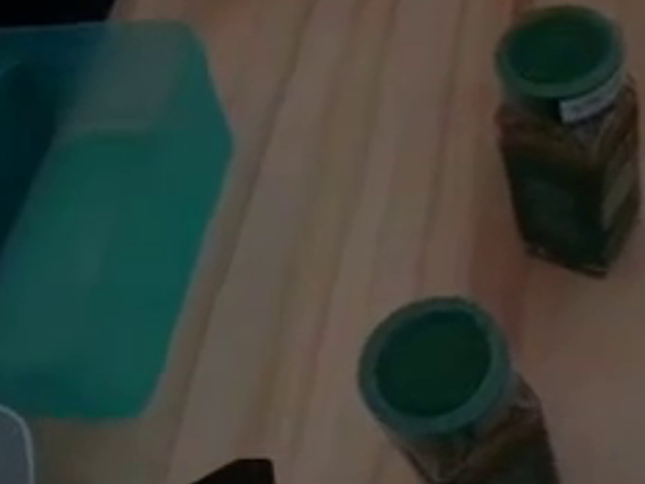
how far apart point [148, 4] and point [452, 338]
[centimeters] Round it. Say it as you would aloud.
=> thirty-nine centimetres
Depth of point [65, 283] from the viewer? [centimeters] Round it. Say it as you would aloud.
=> forty-seven centimetres
Could you figure out which of point [452, 338] and point [148, 4] is farther away?
=> point [148, 4]
How far from the camera would you say point [364, 316] is? [centimeters] Round it. Say it as you would aloud.
=> forty centimetres
what depth is point [530, 40] at
[centimeters] Round it. Say it as you would aloud.
=> thirty-one centimetres
What's the z-distance of point [134, 352] from the camera? [centimeters] Round it. Say it as you would aloud.
=> forty centimetres
